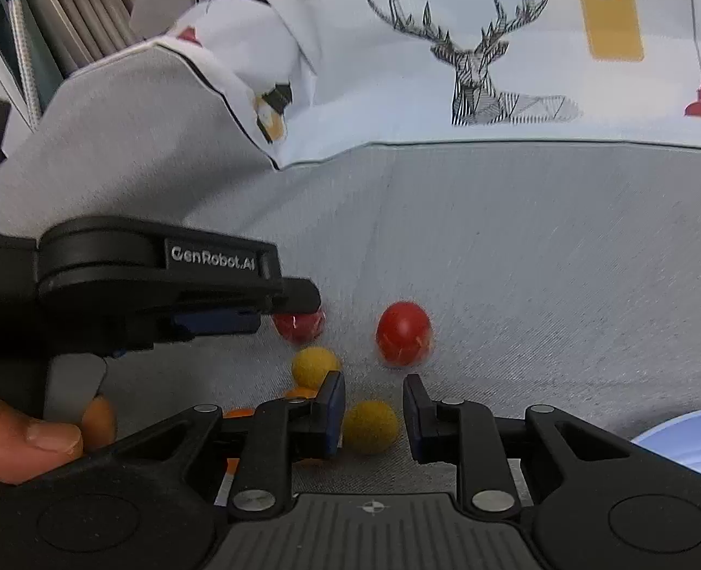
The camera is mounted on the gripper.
How far away does the point at x=95, y=348 sit from the point where this was shot? (Unit: millimetres)
Answer: Close to 128 mm.
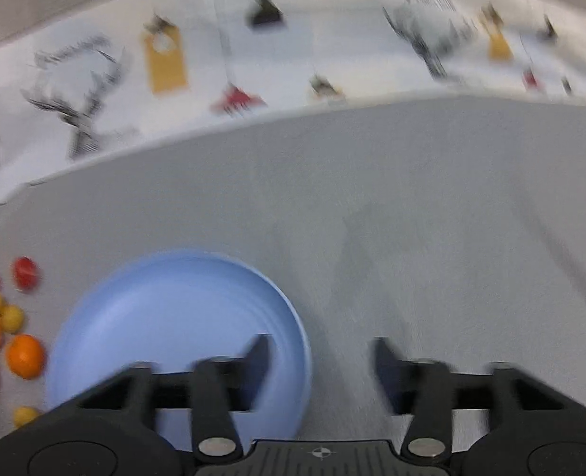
How far away does the point at x=109, y=159 sit from the point where this was shot? (Unit: millimetres)
Answer: Close to 450 mm.
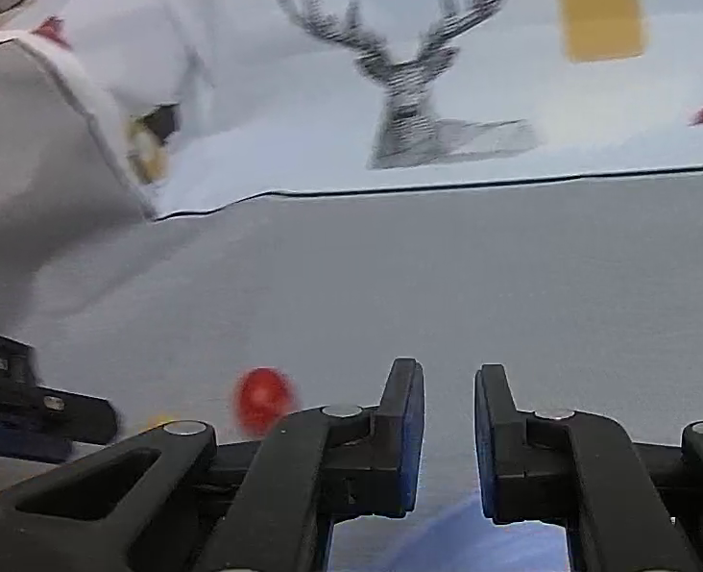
How far away does the point at x=588, y=331 sit from the point where this was shot? (Unit: millimetres)
Answer: Close to 340 mm.
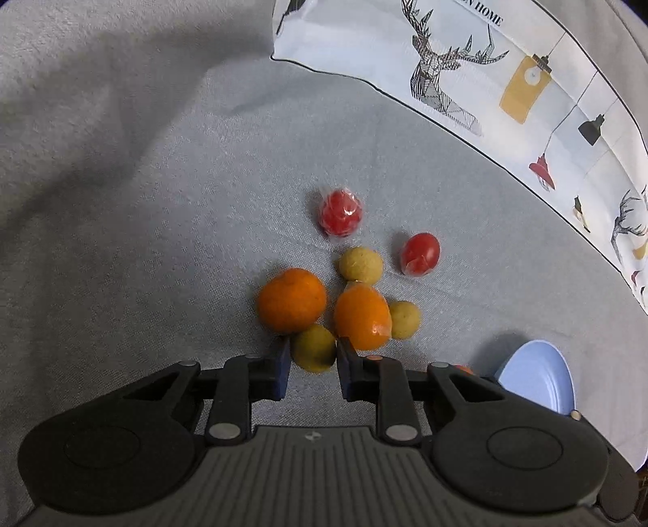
How far away does the point at x=476, y=427 sit from the point where this was shot? (Unit: millimetres)
Answer: Close to 57 mm.
